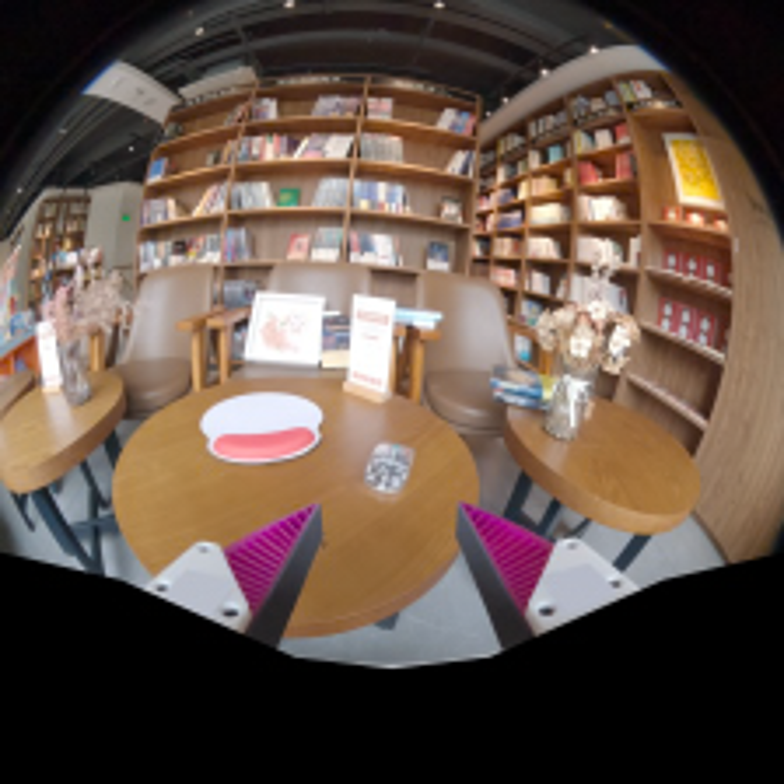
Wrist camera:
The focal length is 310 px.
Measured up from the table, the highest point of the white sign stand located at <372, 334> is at 8 inches.
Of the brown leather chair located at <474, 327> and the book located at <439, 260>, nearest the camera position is the brown leather chair.
